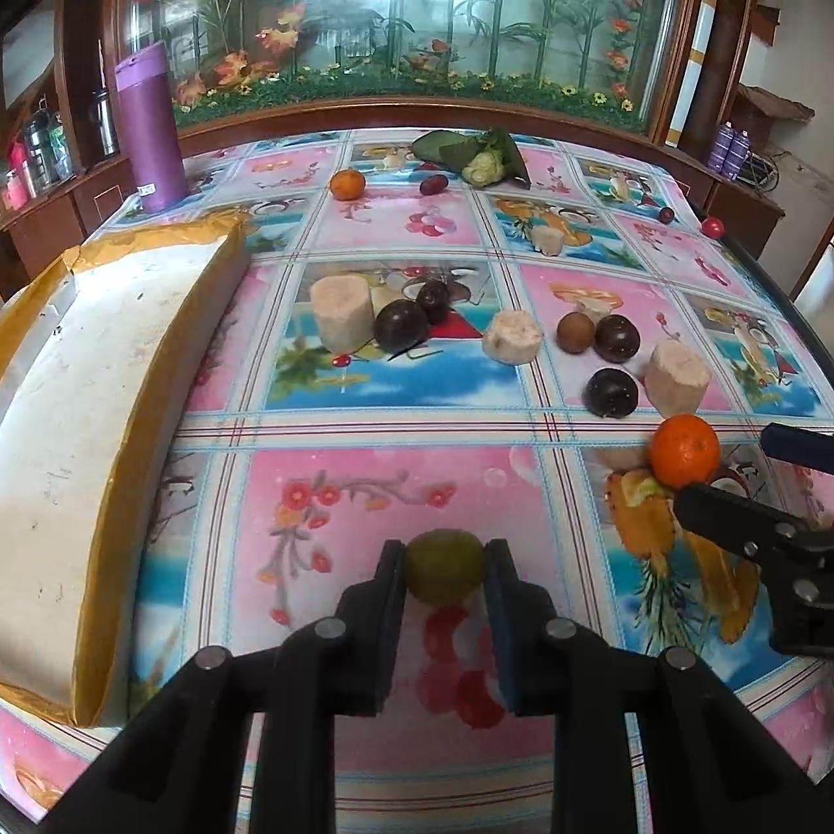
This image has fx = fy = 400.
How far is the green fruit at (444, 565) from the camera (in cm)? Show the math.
Real span ~ 2.4 cm
Opposite edges: (444, 528), (444, 606)
Apparent span = 606 - 528 = 78 px
Depth = focal length * real span / apparent span = 400 * 2.4 / 78 = 12.3 cm
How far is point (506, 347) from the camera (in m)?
0.192
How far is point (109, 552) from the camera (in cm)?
10.0
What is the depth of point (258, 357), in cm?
18.9
